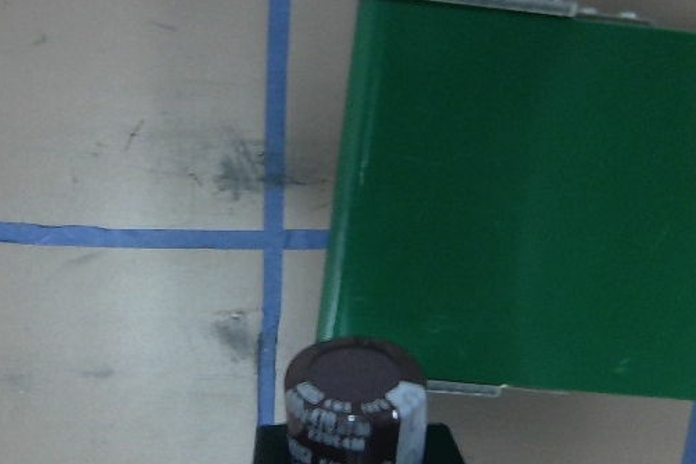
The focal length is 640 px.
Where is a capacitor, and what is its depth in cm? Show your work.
Pixel: (354, 391)
Edges: (289, 451), (423, 451)
Size in pixels = 423 - 289 = 134 px
Physical size ≈ 2.9 cm
Distance from the camera = focal length × physical size / size in pixels = 640 × 2.9 / 134 = 13.9 cm
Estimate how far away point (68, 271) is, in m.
0.334
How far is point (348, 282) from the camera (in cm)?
26.5
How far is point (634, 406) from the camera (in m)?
0.357
